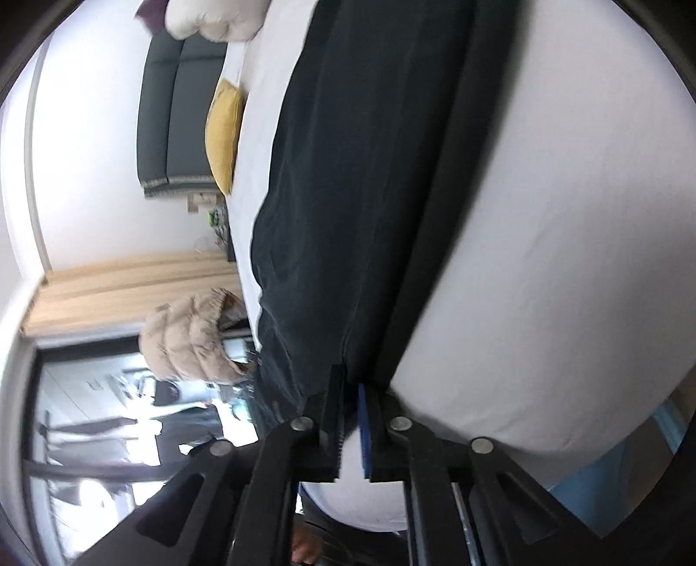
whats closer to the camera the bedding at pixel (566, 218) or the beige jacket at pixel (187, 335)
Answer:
the bedding
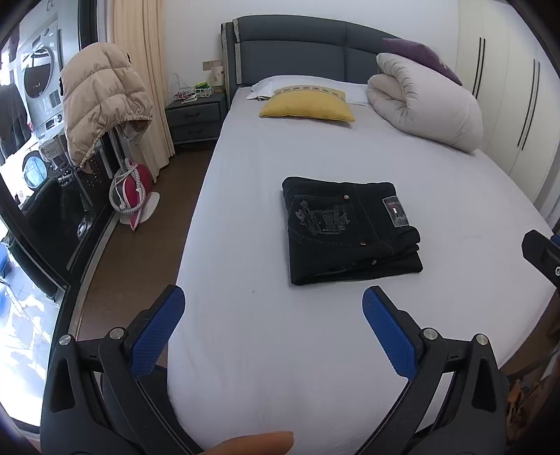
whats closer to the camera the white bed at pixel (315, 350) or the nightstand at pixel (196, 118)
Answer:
the white bed
